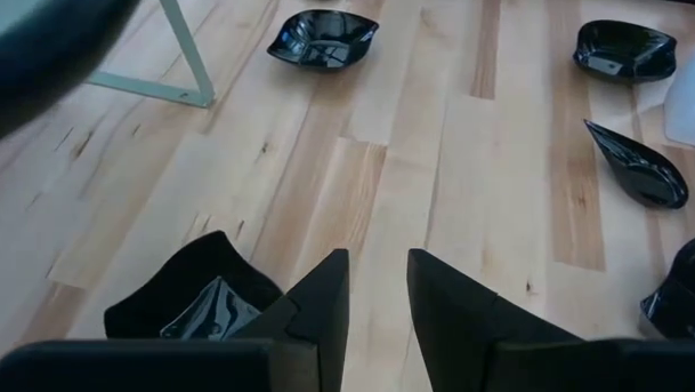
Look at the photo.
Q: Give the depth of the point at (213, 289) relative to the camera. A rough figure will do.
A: 25 centimetres
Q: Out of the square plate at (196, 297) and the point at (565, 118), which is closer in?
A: the square plate at (196, 297)
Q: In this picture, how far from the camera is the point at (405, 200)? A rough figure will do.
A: 29 centimetres
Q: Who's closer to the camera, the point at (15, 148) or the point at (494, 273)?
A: the point at (494, 273)
